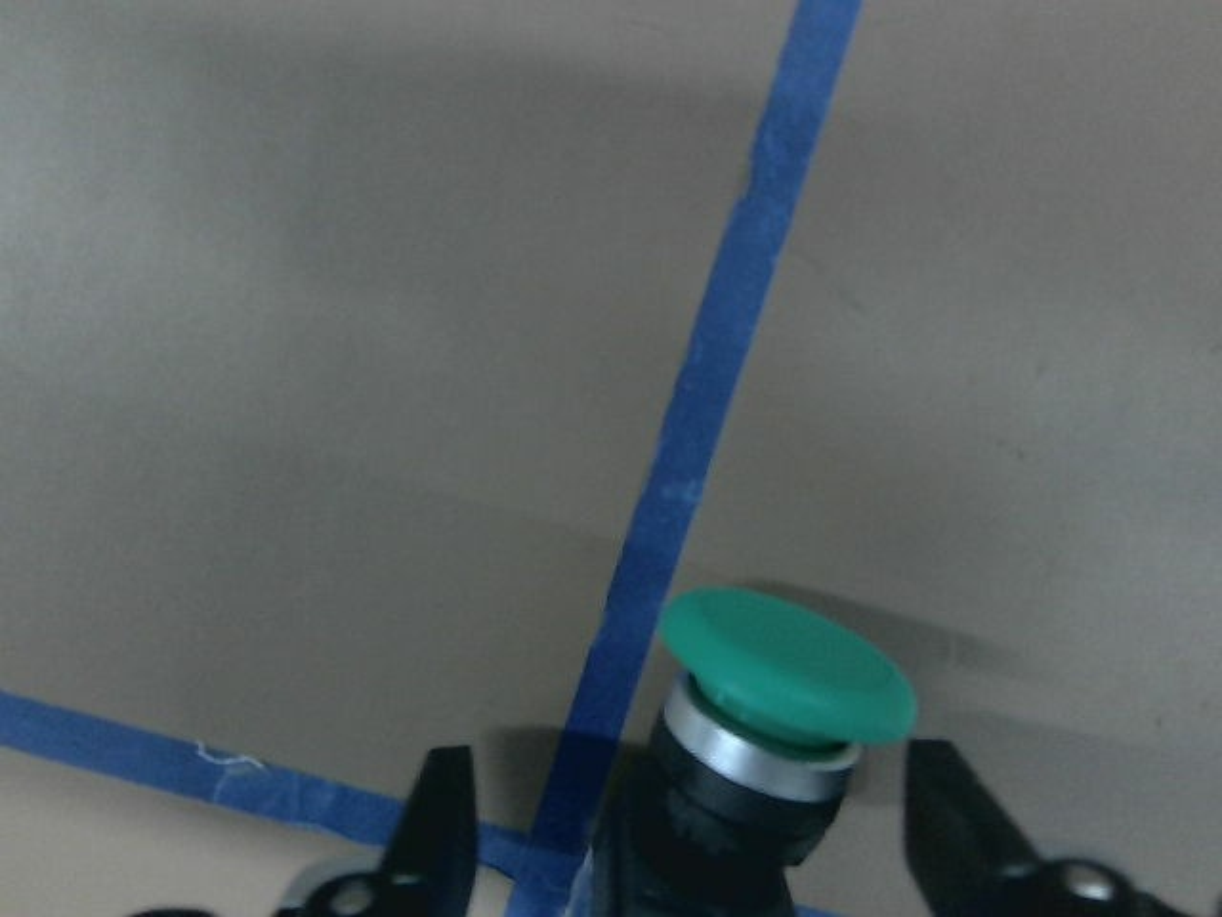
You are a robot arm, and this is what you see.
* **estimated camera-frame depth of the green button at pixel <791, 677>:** 13.8 cm.
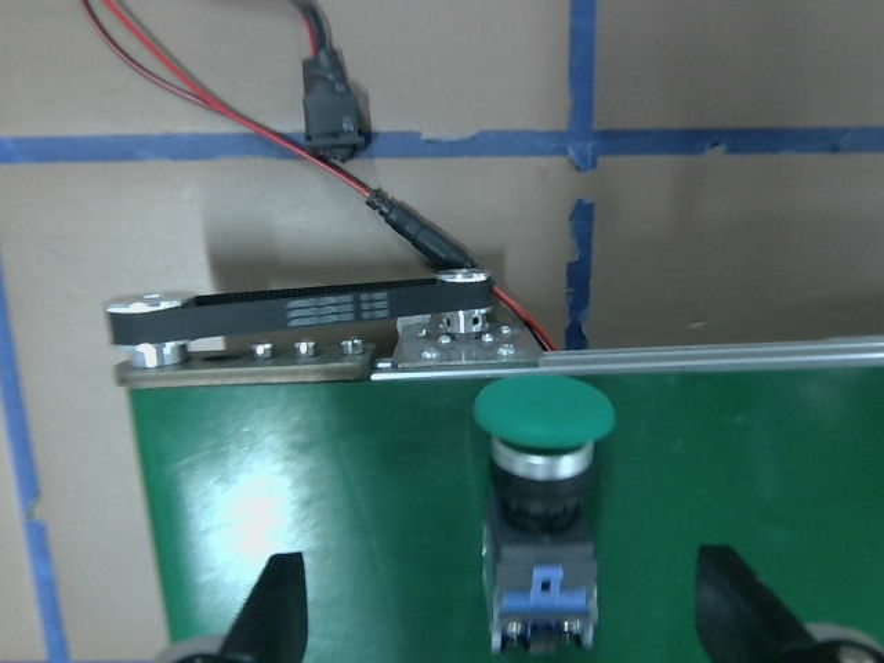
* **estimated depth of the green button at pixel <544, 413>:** 19.1 cm.
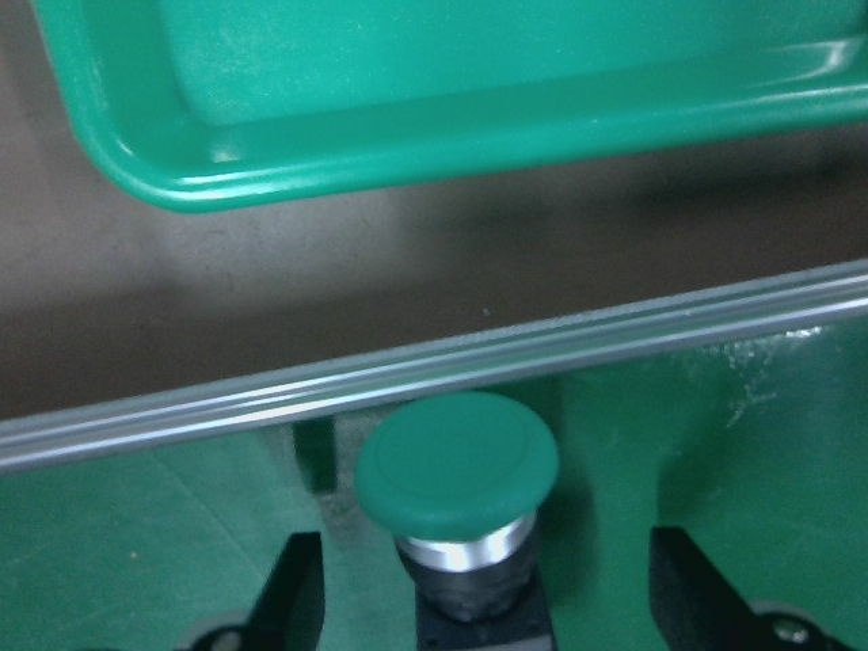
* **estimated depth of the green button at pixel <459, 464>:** 13.2 cm.
